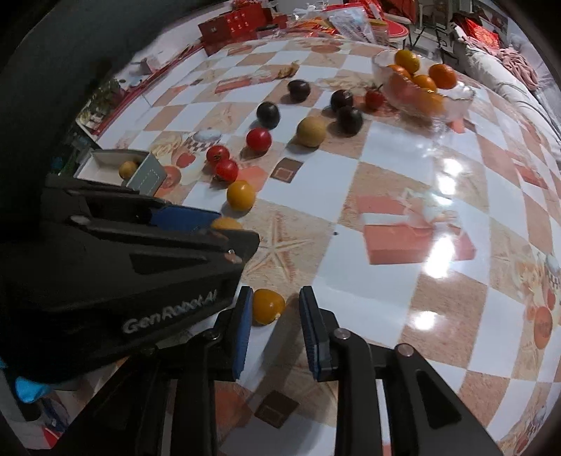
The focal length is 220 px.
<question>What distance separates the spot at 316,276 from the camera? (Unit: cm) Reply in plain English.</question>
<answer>From the look of it, the spot at 316,276 is 13.4 cm from the camera.</answer>
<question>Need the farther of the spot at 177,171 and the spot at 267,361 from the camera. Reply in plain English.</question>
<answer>Comparing how far the spot at 177,171 and the spot at 267,361 are from the camera, the farther is the spot at 177,171.</answer>
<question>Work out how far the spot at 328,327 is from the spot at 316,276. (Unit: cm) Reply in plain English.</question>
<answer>In the real scene, the spot at 328,327 and the spot at 316,276 are separated by 5.8 cm, point to point.</answer>
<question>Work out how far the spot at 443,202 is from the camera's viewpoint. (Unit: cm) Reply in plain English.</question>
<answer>From the viewpoint of this photo, the spot at 443,202 is 13.2 cm away.</answer>
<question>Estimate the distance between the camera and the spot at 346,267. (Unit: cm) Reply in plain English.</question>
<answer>The spot at 346,267 sits 13.2 cm from the camera.</answer>
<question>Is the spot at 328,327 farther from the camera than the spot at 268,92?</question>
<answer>nope</answer>
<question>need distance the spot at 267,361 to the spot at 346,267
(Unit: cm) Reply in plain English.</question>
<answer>Between the spot at 267,361 and the spot at 346,267, the distance is 7.8 cm.</answer>
